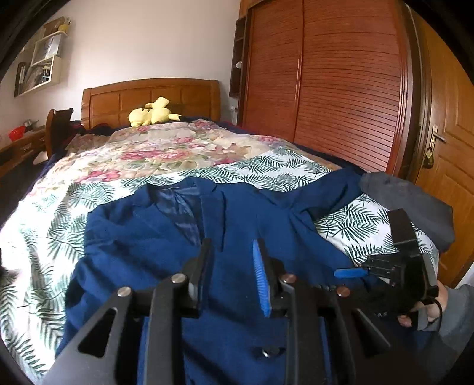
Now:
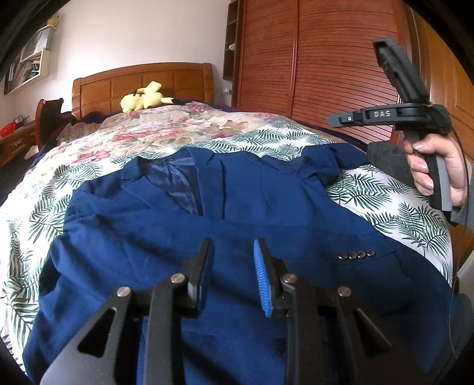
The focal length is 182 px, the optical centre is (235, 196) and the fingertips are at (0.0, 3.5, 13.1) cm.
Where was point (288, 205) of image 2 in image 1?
[278, 239]
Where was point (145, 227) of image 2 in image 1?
[156, 252]
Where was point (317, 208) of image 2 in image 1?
[302, 243]
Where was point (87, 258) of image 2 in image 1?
[111, 281]
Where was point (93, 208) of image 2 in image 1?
[110, 234]
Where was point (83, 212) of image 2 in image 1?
[101, 237]
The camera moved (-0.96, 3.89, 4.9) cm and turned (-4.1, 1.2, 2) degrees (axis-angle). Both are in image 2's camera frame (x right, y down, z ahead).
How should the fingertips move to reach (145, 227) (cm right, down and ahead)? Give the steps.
Match in image 1: (156, 252)
Lens distortion: too large to triangulate
Depth by eye ≈ 21.8 cm
Right of the camera ≈ -12.0 cm
Down from the camera ≈ 4.0 cm
Offset = (right, down, depth) − fingertips = (-12.0, 4.0, 21.8) − (0.0, 3.5, 13.1) = (-12.0, 0.5, 8.7) cm
Would closing now pinch that exact spot? no
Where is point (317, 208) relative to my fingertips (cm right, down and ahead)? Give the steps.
Match in image 1: (302, 243)
Lens distortion: small
Without the rotation = (302, 243) rotated by (4.1, -1.2, -2) degrees = (298, 227)
Shift in x = 298 − 317 = -19 px
Pixels from centre = 298 − 235 = 63 px
Depth = (focal length × move right − pixels from centre × move ahead) / shift = (182 × (-0.96) − 63 × 4.9) / (-19) = (-174.72 − 308.7) / (-19) = -483.42 / (-19) = 25.4 cm
Right of the camera ≈ 12.4 cm
Down from the camera ≈ 1.8 cm
Offset = (right, down, depth) − fingertips = (12.4, 1.8, 25.4) − (0.0, 3.5, 13.1) = (12.4, -1.7, 12.3) cm
Would closing now pinch that exact spot? no
